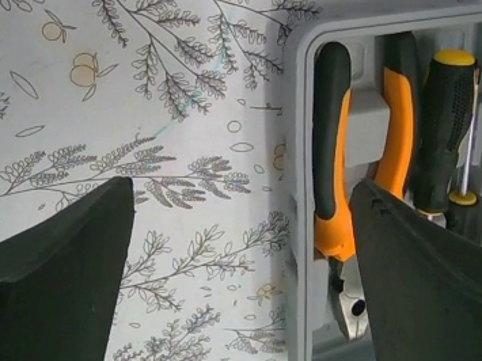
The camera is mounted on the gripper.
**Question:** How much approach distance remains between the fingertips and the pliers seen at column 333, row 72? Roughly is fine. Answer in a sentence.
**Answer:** Projected onto the approach axis, the distance from the fingertips to the pliers seen at column 333, row 72 comes to 7 cm.

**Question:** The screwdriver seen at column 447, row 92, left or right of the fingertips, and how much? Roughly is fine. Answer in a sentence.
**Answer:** The side offset from the fingertips to the screwdriver seen at column 447, row 92 works out to 9 cm right.

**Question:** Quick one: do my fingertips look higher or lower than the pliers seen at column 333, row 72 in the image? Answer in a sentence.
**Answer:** In the image, the fingertips appear lower than the pliers seen at column 333, row 72.

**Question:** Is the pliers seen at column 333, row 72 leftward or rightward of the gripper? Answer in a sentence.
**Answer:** The pliers seen at column 333, row 72 is positioned to the gripper's right.

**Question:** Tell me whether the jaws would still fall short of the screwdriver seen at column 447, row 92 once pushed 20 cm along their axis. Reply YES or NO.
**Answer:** NO

